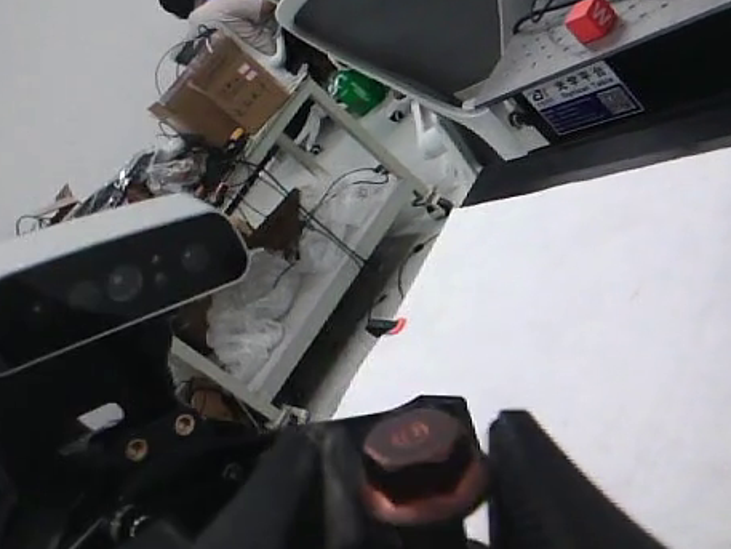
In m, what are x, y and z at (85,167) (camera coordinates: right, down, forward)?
(-1.324, -0.509, 3.809)

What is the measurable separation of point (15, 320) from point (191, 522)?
0.07 metres

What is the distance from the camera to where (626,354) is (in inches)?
21.17

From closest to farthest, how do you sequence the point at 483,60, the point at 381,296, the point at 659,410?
the point at 659,410
the point at 483,60
the point at 381,296

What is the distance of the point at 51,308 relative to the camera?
205 millimetres

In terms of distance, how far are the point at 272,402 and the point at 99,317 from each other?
2371 millimetres

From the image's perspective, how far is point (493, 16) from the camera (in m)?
1.37

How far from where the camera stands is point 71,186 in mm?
3800

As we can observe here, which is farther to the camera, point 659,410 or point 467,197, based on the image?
point 467,197

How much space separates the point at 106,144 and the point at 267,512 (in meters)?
4.00

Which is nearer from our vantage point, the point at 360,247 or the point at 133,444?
the point at 133,444

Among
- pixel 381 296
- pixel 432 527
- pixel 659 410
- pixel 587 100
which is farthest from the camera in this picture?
pixel 381 296

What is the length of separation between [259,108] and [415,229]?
691mm

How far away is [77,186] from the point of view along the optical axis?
3.81m

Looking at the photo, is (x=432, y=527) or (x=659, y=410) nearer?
(x=432, y=527)

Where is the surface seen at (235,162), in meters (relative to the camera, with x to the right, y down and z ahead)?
(-0.438, -0.380, 2.683)

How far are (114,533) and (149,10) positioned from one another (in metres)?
4.08

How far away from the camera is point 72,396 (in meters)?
0.23

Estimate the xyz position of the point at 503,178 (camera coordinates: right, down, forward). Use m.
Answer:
(0.159, -0.111, 0.897)

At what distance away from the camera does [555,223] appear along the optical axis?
2.373 feet

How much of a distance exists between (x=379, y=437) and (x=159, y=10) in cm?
419.5

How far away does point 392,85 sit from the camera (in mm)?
1572

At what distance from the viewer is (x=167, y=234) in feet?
0.72
